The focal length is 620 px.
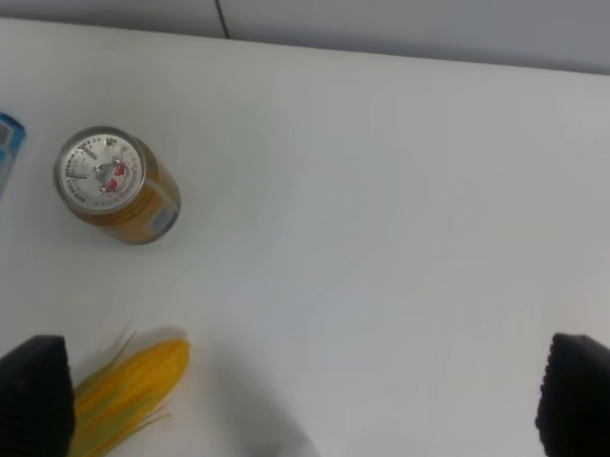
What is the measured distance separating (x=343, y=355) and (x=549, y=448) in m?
0.350

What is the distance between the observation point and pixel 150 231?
18.14 inches

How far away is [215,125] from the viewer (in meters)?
0.514

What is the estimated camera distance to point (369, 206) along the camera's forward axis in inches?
19.52

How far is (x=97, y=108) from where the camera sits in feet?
1.699

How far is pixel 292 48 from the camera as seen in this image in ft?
1.735

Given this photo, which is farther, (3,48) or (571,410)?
(3,48)

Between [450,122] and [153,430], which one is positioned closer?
[153,430]

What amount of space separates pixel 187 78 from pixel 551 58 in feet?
0.991

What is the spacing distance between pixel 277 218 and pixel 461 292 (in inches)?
6.01

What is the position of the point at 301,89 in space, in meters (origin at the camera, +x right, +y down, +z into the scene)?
(-0.003, -0.116, 0.521)

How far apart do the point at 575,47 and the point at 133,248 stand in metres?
0.383

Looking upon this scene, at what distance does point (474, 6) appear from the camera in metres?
0.460

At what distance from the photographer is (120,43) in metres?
0.532

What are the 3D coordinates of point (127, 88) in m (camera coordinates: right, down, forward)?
(-0.149, -0.118, 0.522)

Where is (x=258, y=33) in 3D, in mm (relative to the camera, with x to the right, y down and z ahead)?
(-39, -166, 533)

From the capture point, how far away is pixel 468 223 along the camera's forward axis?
1.613ft

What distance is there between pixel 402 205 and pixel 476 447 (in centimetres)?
18.5

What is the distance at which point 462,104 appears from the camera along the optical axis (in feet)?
1.693

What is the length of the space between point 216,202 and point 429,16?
0.218 meters

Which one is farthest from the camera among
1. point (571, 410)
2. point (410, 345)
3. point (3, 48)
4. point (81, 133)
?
point (3, 48)

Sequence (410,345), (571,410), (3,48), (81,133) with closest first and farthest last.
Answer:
(571,410), (81,133), (410,345), (3,48)
